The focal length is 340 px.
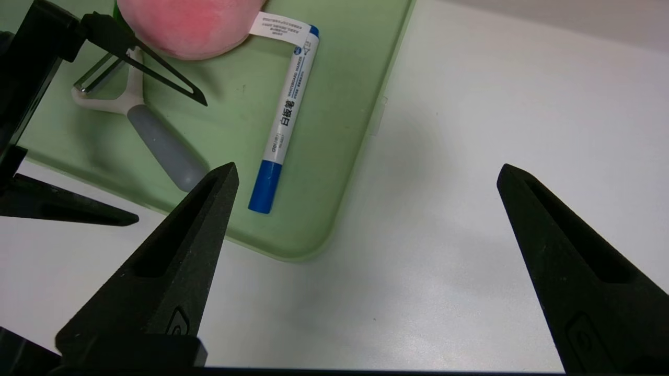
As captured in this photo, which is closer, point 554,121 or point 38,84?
point 38,84

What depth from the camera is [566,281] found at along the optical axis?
0.251ft

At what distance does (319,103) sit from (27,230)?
0.895 ft

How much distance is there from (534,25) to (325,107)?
166mm

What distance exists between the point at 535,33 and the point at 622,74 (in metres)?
0.066

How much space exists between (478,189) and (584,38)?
134mm

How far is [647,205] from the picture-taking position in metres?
0.229

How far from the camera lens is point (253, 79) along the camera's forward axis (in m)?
0.271

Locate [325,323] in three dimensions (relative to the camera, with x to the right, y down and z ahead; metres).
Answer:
(-0.008, 0.098, 0.250)

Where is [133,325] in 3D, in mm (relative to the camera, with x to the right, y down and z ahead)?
(-37, 24, 61)

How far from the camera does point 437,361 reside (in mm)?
237

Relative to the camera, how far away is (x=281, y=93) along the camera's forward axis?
10.00 inches

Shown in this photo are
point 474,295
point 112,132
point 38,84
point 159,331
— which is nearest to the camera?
point 159,331

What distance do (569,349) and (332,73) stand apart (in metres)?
0.233

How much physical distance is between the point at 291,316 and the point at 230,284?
0.053 metres

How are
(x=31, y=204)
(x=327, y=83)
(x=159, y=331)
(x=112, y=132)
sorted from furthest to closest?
(x=112, y=132)
(x=327, y=83)
(x=31, y=204)
(x=159, y=331)

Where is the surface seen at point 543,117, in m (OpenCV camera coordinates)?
(0.148, -0.053, 0.242)

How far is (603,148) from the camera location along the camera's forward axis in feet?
0.773

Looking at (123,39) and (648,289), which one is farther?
(123,39)

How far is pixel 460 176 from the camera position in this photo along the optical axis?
24.6 centimetres

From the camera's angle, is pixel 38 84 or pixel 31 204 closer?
pixel 38 84

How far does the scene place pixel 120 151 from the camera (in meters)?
0.281

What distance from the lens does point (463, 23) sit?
0.837 ft
